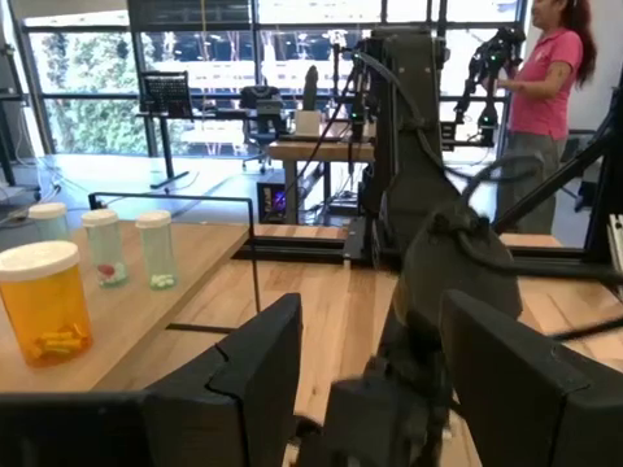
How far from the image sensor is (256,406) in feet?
0.220

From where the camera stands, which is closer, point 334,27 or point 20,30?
point 334,27

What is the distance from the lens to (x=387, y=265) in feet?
0.985

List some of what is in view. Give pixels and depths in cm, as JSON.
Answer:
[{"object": "person", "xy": [549, 90], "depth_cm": 187.0}]

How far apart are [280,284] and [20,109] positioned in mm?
4267

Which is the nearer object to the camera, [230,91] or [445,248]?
[445,248]

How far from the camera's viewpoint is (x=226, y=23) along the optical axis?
145.81 inches

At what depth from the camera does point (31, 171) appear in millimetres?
3961

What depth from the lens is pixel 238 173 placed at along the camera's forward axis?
12.533 ft

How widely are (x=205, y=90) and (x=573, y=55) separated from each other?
3.004 metres

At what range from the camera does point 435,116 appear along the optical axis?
13.87 inches

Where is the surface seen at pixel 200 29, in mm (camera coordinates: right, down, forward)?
(-973, -1803, 3752)

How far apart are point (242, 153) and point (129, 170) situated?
109.8 cm

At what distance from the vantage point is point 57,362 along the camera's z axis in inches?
10.42

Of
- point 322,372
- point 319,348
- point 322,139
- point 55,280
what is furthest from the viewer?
point 322,139

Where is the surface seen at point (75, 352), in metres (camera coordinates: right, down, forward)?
(-0.150, 0.076, 0.272)

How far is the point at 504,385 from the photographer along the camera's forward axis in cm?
7.2

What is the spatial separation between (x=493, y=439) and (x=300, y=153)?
6.241 ft
